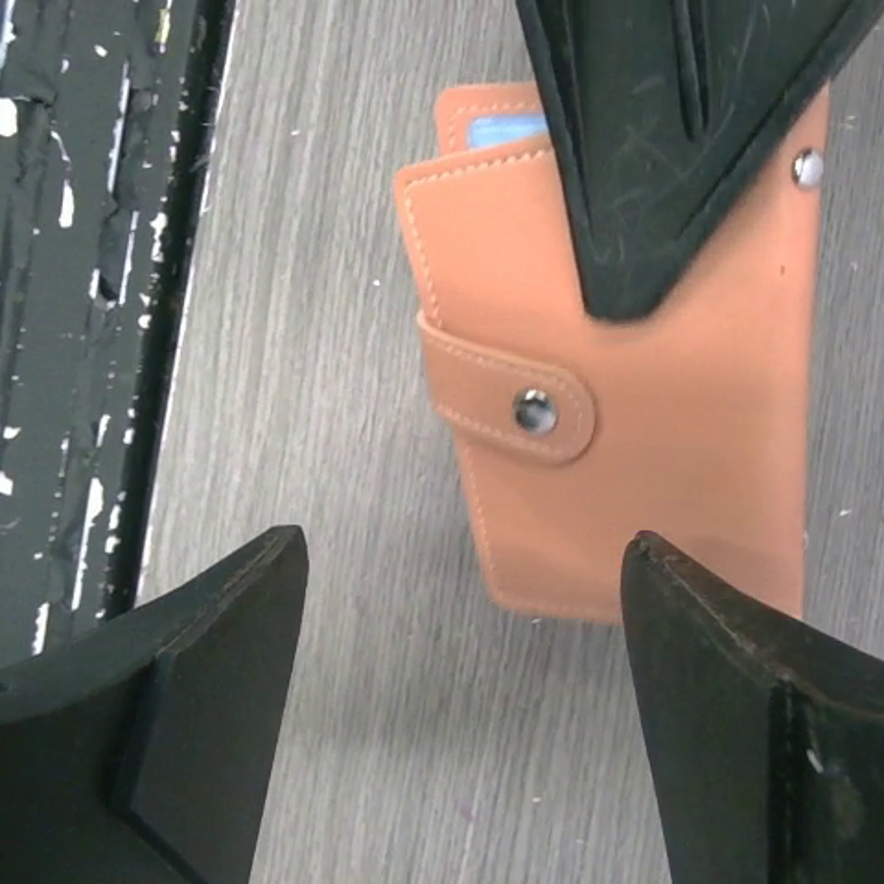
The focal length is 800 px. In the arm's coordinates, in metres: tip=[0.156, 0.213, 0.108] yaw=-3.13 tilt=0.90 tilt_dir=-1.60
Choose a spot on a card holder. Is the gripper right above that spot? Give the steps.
Card holder: pixel (630, 422)
Going straight down, the gripper lands at: (448, 517)
Offset right in the image ≈ 0.034 m
Offset up in the image ≈ 0.024 m
Image right, in the arm's axes = (cos(yaw), sin(yaw)) = (cos(-3.13), sin(-3.13)) = (-1.000, -0.012)
Image up, in the arm's axes = (-sin(yaw), cos(yaw)) = (0.012, -1.000)
Move = offset right × image right + offset up × image up = 0.034 × (-1.000, -0.012) + 0.024 × (0.012, -1.000) = (-0.034, -0.024) m
Goal = tip + move = (0.156, 0.213) + (-0.034, -0.024) = (0.122, 0.189) m
Distance to move = √((-0.034)² + (-0.024)²) = 0.042 m
Lined up (within 0.02 m)? 0.042 ≥ 0.02, so no
